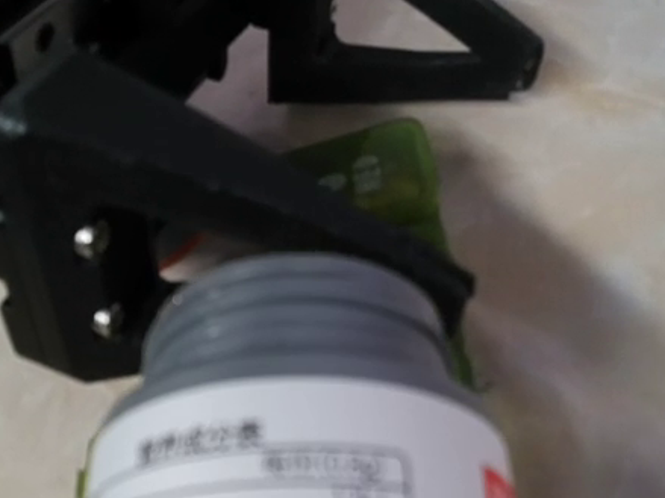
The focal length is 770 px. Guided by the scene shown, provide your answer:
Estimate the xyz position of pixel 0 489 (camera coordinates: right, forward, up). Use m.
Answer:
(-0.087, 0.187, -0.063)

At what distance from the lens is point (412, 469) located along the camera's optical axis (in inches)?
2.72

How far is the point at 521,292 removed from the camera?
0.558 ft

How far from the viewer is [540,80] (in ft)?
0.670

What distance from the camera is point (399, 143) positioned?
0.171m

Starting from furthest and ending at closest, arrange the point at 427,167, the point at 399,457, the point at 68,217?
the point at 427,167 → the point at 68,217 → the point at 399,457

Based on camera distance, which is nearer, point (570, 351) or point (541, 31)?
point (570, 351)

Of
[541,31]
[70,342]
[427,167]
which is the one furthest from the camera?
[541,31]

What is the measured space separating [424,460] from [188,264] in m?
0.147

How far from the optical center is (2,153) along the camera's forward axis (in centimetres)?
10.8

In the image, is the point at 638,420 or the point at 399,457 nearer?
the point at 399,457

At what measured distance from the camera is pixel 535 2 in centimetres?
22.3

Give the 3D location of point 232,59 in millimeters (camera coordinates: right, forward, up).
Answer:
(-33, 255, 64)

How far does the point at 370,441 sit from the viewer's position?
2.72 inches

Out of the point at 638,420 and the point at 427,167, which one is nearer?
the point at 638,420

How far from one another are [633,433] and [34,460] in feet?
0.478

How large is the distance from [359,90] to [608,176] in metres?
0.072

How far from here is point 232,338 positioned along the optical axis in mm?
83

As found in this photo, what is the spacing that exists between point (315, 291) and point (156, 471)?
0.092 feet

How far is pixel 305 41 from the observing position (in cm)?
20.9

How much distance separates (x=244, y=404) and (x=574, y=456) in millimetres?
97

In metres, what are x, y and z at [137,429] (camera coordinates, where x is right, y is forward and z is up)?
(-0.019, 0.074, -0.018)
